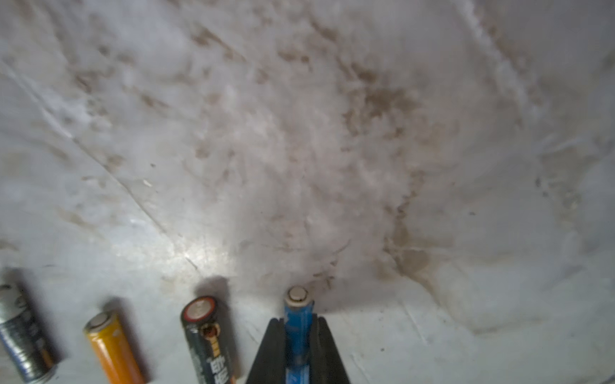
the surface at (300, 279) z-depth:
0.10 meters.
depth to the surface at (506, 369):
0.12 meters.
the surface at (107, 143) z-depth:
0.08 meters.
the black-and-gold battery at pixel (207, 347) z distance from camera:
0.09 meters.
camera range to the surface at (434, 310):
0.11 meters.
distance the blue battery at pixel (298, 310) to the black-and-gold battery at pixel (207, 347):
0.04 meters.
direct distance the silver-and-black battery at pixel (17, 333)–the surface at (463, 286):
0.18 meters.
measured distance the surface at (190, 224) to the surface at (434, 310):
0.11 meters.
